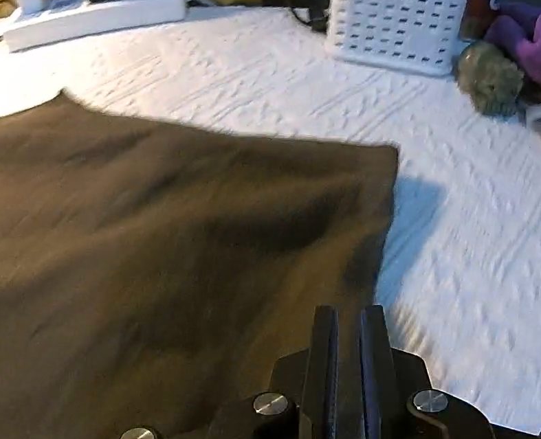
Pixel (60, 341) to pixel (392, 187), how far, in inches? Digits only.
6.4
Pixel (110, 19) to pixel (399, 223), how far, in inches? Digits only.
12.4
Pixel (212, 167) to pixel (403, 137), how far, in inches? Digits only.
4.6
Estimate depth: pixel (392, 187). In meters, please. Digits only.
0.197
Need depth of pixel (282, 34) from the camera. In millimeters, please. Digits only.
332
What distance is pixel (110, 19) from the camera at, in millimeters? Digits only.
340
